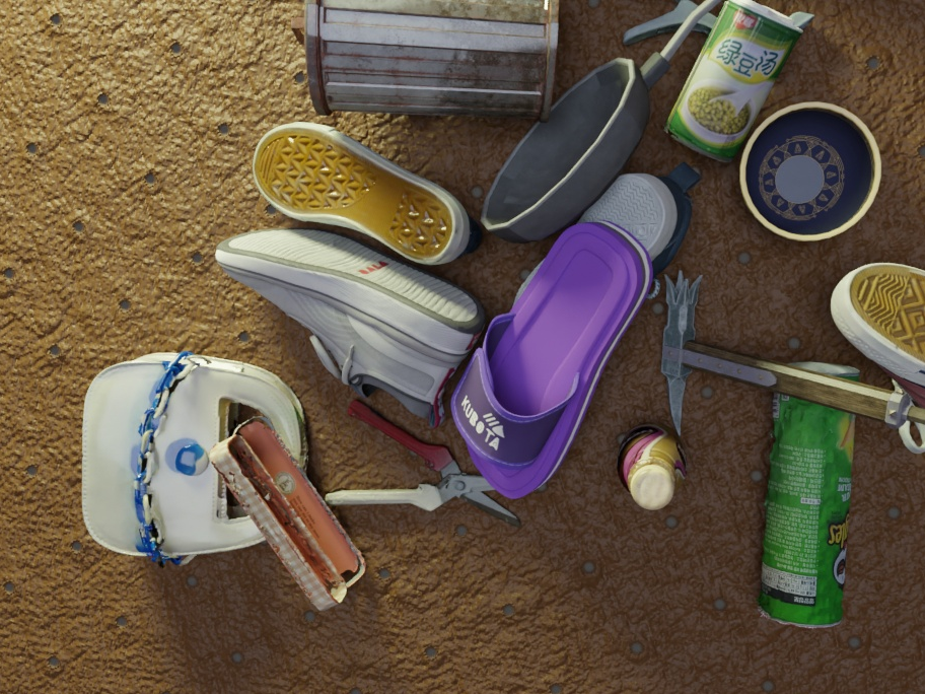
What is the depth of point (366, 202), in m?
0.794
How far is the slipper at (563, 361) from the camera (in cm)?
76.6
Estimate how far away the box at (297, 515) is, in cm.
85.3
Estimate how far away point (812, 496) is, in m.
0.770
